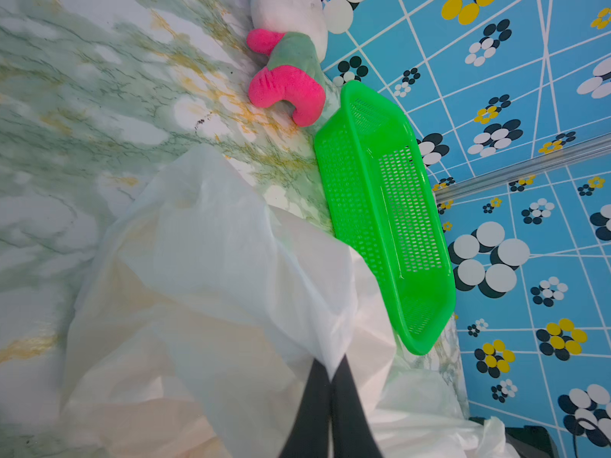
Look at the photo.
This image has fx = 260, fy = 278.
Tell me how far into the scene pixel (72, 219) sits, measured from the camera. In inches, please.
Answer:
7.7 inches
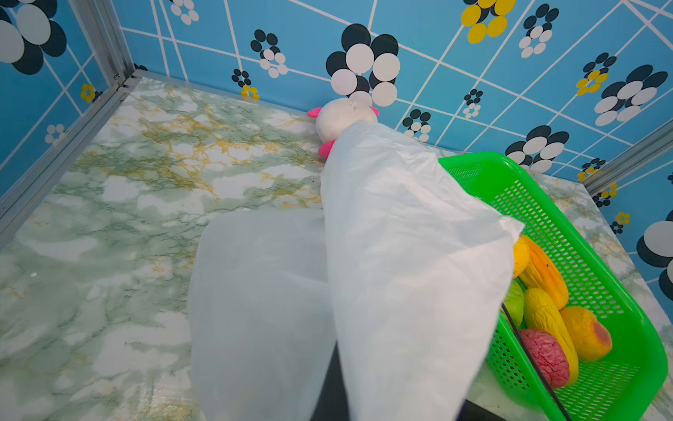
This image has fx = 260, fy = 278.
Tell me how far into the scene pixel (574, 308) sits, measured from the camera. In inches, please.
Answer:
16.1 inches
